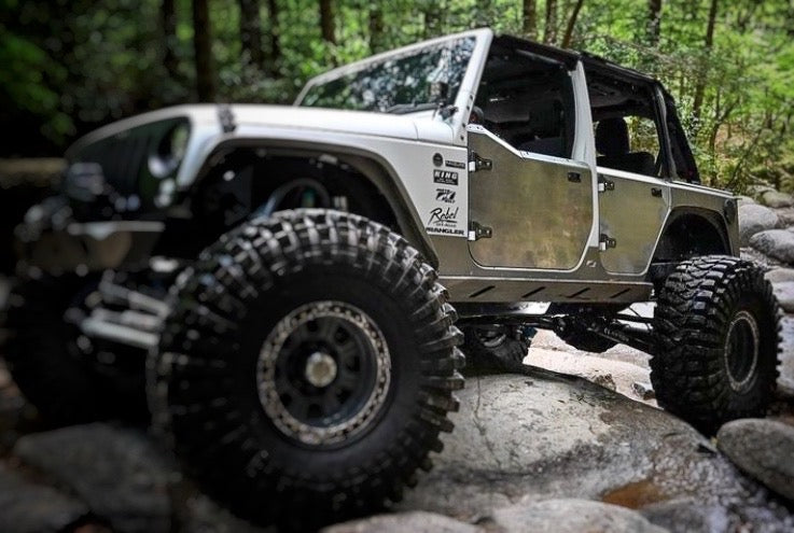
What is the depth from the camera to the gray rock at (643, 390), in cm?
368.0
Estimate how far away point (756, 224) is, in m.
4.09
